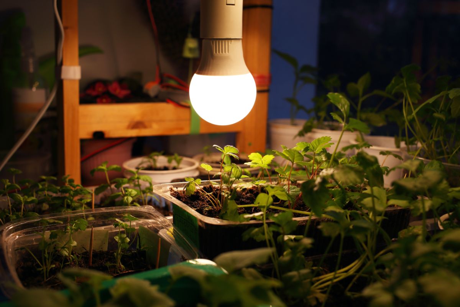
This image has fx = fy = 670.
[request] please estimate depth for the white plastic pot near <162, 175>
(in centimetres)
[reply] About 89.3 centimetres from the camera.
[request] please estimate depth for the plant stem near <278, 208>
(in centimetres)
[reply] About 62.4 centimetres from the camera.
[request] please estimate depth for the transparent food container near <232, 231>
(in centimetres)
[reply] About 61.7 centimetres from the camera.
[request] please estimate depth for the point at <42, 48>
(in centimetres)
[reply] About 108.0 centimetres from the camera.
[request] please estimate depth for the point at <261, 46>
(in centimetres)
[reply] About 100.1 centimetres from the camera.
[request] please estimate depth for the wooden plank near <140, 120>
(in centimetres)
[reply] About 94.0 centimetres from the camera.
